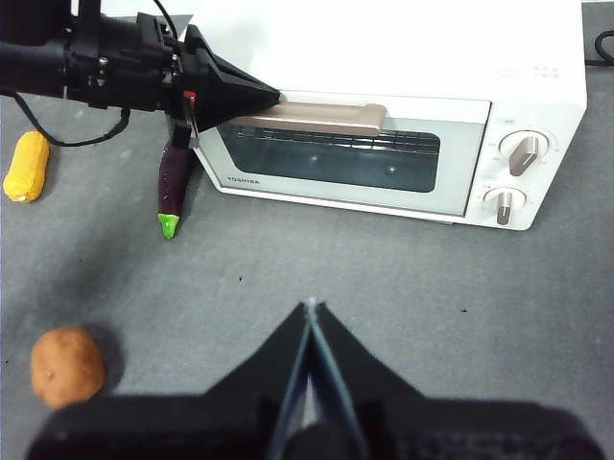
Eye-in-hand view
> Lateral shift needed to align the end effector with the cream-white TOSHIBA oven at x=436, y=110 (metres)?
0.097 metres to the right.
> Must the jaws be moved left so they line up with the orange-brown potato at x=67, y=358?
Yes.
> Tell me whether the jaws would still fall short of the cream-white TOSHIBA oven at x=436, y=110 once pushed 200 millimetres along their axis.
Yes.
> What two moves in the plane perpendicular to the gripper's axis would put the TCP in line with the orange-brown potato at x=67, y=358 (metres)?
0.240 metres to the left, 0.199 metres down.
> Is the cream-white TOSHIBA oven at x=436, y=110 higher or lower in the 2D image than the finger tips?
Higher.
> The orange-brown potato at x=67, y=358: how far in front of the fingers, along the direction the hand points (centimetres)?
~24.4 centimetres.
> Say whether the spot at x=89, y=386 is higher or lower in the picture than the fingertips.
Lower.
